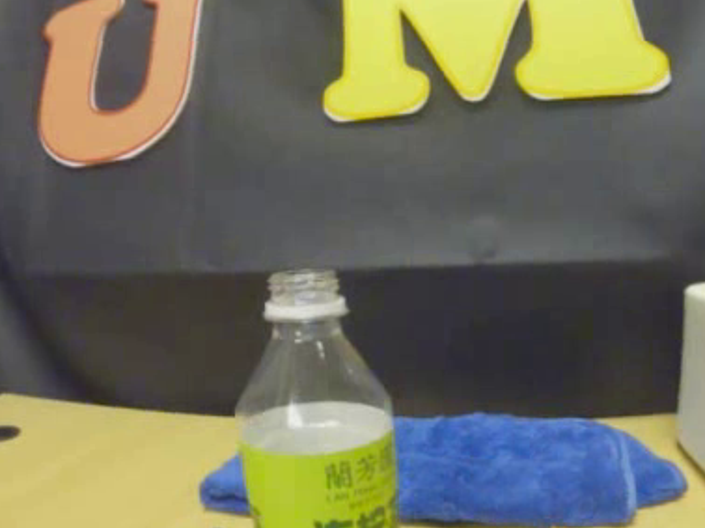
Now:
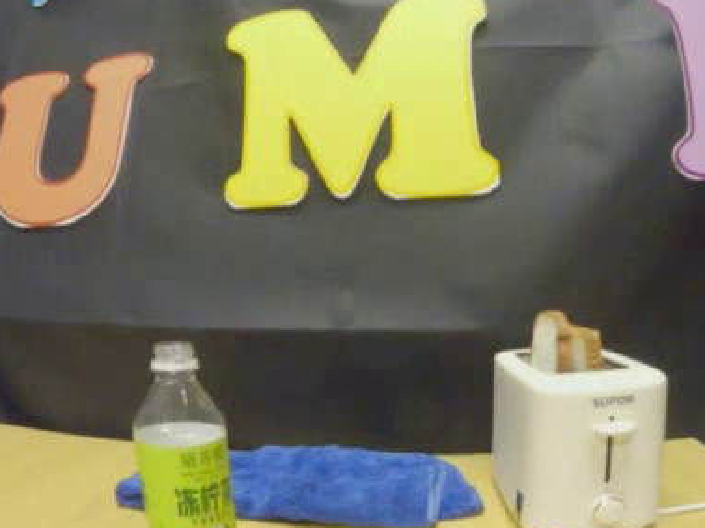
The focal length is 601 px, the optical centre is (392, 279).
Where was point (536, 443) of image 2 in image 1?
out of view
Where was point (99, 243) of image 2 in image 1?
[171, 177]
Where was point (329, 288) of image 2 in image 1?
[466, 213]
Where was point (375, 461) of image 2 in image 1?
[537, 433]
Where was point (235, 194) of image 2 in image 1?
[338, 105]
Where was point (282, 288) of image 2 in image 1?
[406, 216]
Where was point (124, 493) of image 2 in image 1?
[216, 488]
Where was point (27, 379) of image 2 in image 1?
[92, 346]
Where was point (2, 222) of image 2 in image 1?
[53, 163]
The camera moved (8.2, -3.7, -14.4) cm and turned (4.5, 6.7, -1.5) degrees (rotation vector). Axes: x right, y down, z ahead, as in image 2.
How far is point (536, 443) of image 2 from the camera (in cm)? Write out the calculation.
Same point in image 1: out of view, so can't triangulate
Depth ≈ 46.2 cm
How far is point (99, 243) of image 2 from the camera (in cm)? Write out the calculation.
Same point in image 1: (171, 177)
Lens distortion: too large to triangulate
Depth ≈ 81.4 cm
